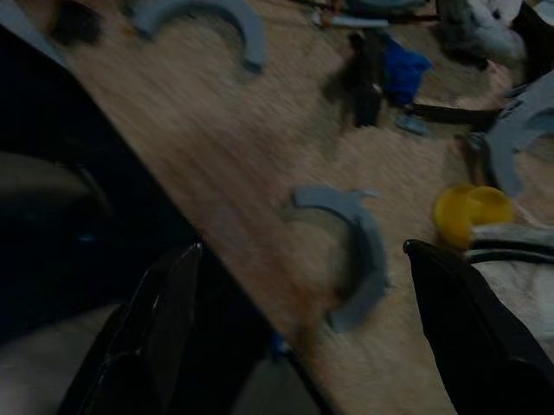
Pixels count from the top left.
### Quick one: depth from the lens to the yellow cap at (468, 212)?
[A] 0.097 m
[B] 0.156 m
B

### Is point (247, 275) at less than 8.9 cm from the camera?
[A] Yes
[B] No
B

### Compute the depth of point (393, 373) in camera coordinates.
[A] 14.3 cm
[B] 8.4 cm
A

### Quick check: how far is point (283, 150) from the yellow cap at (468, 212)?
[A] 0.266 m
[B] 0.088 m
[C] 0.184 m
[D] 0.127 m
B

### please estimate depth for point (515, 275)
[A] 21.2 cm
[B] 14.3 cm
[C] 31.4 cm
B

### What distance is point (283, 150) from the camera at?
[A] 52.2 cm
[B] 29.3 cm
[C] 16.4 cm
C

